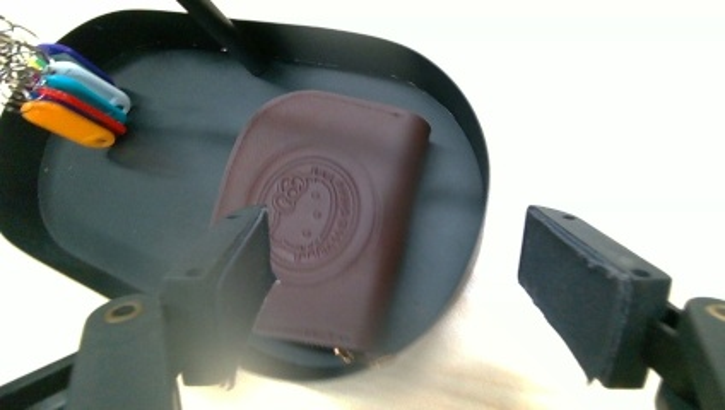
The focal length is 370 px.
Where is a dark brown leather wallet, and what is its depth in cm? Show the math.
Position in the image: (334, 212)
Opposite edges: (282, 339), (341, 95)
Span in pixels = sqrt((341 - 282)**2 + (339 - 95)**2) = 251 px
True span ~ 11.6 cm
Depth = focal length * true span / span in pixels = 370 * 11.6 / 251 = 17.1 cm
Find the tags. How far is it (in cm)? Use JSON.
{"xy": [72, 103], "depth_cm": 20.1}
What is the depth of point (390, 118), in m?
0.171
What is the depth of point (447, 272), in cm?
15.9
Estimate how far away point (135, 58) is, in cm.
25.3
